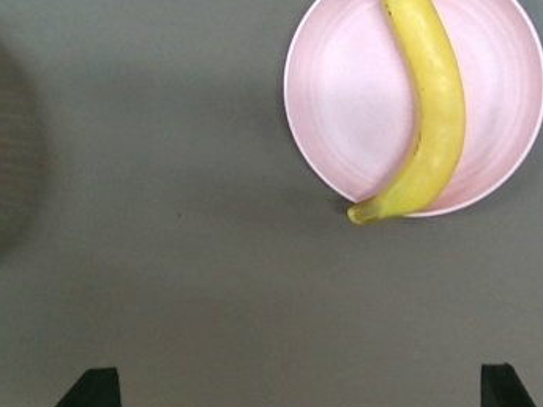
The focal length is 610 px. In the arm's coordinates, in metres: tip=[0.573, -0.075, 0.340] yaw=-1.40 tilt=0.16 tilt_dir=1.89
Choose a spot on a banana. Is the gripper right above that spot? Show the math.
Banana: pixel (426, 168)
Where the gripper would land: (387, 171)
Error right in the picture ≈ 0.031 m
Error up in the picture ≈ 0.009 m
Picture right, in the arm's axes = (cos(yaw), sin(yaw)) = (cos(-1.40), sin(-1.40)) = (0.170, -0.985)
Picture up, in the arm's axes = (-sin(yaw), cos(yaw)) = (0.985, 0.170)
Move = error right × picture right + error up × picture up = 0.031 × (0.170, -0.985) + 0.009 × (0.985, 0.170) = (0.014, -0.029) m
New position = tip + move = (0.573, -0.075) + (0.014, -0.029) = (0.587, -0.104) m
Distance to move = √(0.014² + (-0.029)²) = 0.032 m
Lined up (within 0.02 m)? 0.032 ≥ 0.02, so no
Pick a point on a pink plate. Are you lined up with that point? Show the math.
Pink plate: pixel (349, 108)
Where the gripper would land: (387, 171)
Error right in the picture ≈ -0.030 m
Error up in the picture ≈ 0.051 m
Picture right, in the arm's axes = (cos(yaw), sin(yaw)) = (cos(-1.40), sin(-1.40)) = (0.170, -0.985)
Picture up, in the arm's axes = (-sin(yaw), cos(yaw)) = (0.985, 0.170)
Move = error right × picture right + error up × picture up = -0.030 × (0.170, -0.985) + 0.051 × (0.985, 0.170) = (0.045, 0.038) m
New position = tip + move = (0.573, -0.075) + (0.045, 0.038) = (0.618, -0.037) m
Distance to move = √(0.045² + 0.038²) = 0.059 m
Lined up (within 0.02 m)? 0.059 ≥ 0.02, so no
